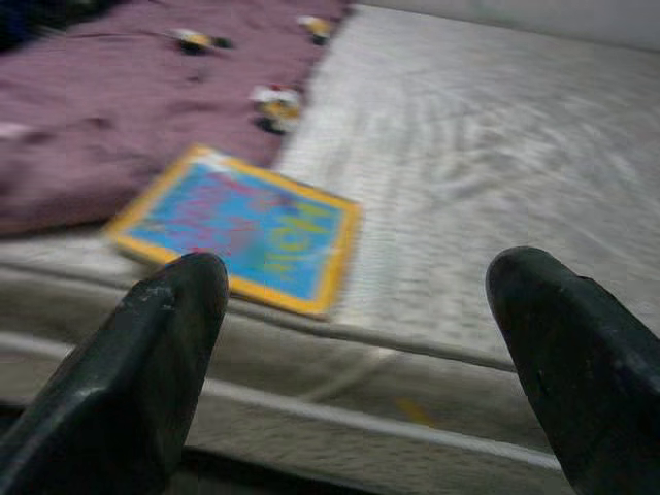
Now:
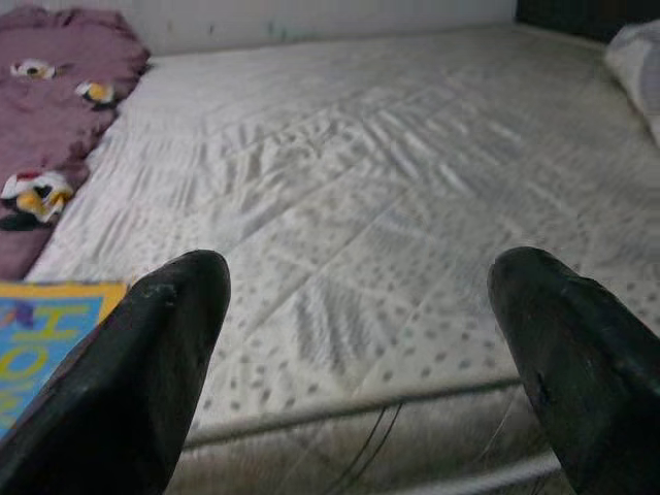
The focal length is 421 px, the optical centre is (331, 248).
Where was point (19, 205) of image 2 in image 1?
[263, 110]
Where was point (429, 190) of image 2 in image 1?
[633, 215]
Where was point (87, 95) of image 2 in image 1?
[306, 26]
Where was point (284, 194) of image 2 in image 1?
[489, 174]
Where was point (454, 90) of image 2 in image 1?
out of view
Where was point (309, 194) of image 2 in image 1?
[513, 182]
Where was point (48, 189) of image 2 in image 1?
[287, 104]
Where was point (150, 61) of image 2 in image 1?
[353, 6]
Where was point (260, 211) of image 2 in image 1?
[468, 183]
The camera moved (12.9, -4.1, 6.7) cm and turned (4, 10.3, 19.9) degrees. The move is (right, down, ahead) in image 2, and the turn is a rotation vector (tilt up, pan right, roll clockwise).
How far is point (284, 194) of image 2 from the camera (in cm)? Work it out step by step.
Same point in image 1: (489, 174)
Lens distortion: small
With the camera's turn undone = (489, 174) rotated by (-4, -10.3, -19.9) degrees = (380, 172)
Parallax in x = 380 − 284 = 96 px
Pixels from centre = 380 − 331 = 49 px
Depth = (focal length × move right − pixels from centre × move ahead) ÷ parallax = (421 × 12.9 − 49 × 6.7) ÷ 96 = (5430.9 − 328.3) ÷ 96 = 5102.6 ÷ 96 = 53.2 cm
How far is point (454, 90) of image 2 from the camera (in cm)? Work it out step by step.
Same point in image 1: out of view, so can't triangulate
Depth ≈ 85.7 cm
